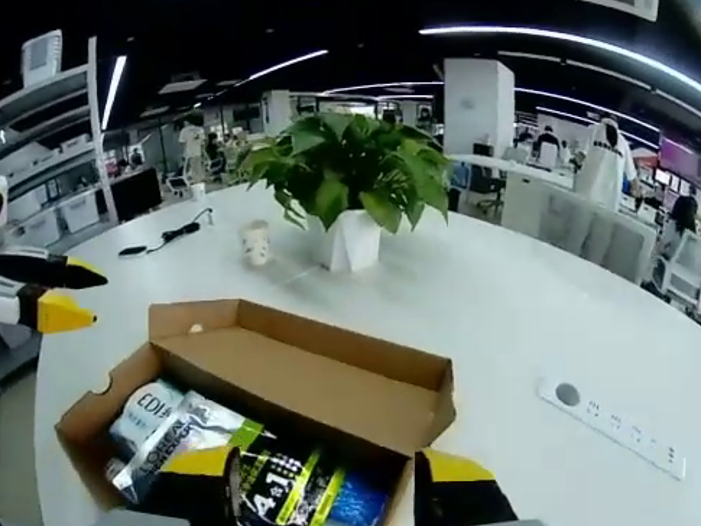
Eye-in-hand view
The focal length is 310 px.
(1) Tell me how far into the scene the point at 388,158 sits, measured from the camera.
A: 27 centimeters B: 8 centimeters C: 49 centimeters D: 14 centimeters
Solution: C
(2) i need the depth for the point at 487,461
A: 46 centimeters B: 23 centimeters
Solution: B
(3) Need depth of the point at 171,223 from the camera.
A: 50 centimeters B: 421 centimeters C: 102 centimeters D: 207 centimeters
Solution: C
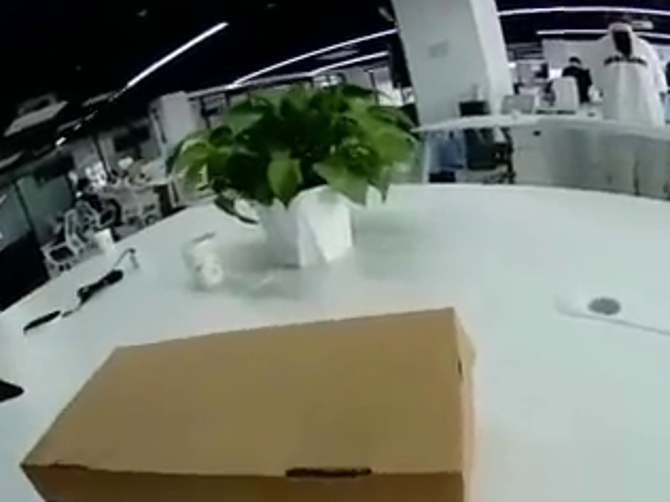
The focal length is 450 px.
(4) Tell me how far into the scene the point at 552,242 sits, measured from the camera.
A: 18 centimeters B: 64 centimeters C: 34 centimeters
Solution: B
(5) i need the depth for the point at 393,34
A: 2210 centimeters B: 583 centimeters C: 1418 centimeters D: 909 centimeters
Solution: B
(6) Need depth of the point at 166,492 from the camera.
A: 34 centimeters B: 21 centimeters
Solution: B
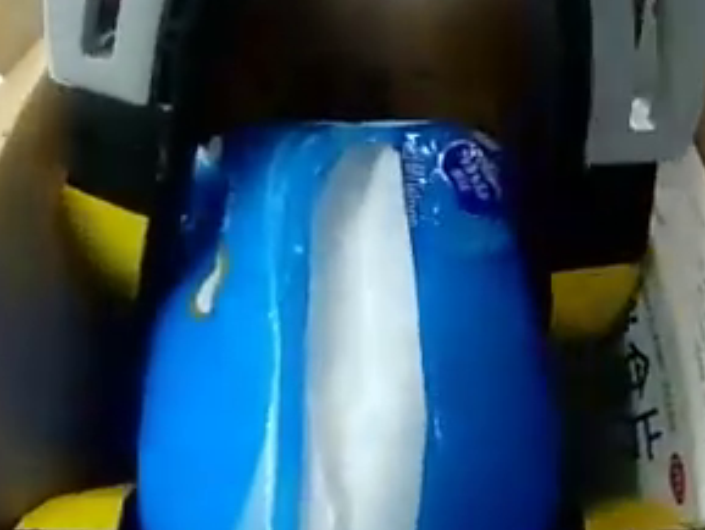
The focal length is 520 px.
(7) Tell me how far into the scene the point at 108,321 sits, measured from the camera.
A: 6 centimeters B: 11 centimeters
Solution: B
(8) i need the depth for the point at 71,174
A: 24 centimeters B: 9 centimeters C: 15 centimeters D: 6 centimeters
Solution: B
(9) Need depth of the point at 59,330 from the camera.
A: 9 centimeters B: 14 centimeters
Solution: A
